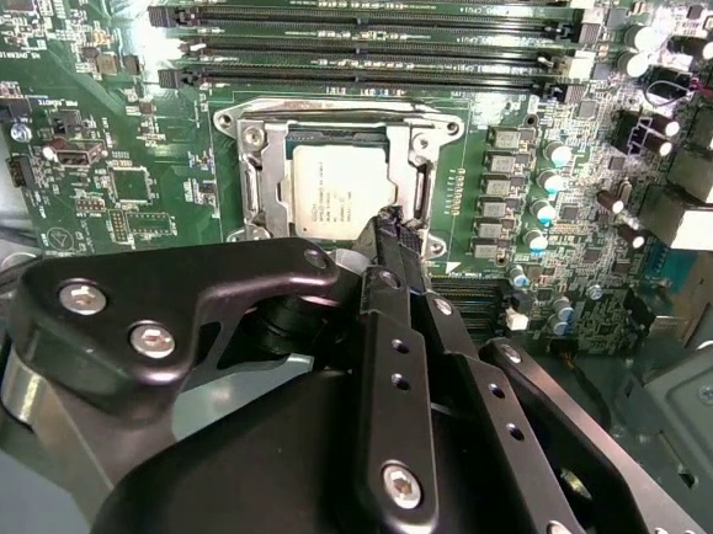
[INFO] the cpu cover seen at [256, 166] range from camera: 0.208 m
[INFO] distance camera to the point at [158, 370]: 0.066 m
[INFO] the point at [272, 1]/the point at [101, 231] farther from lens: the point at [101, 231]
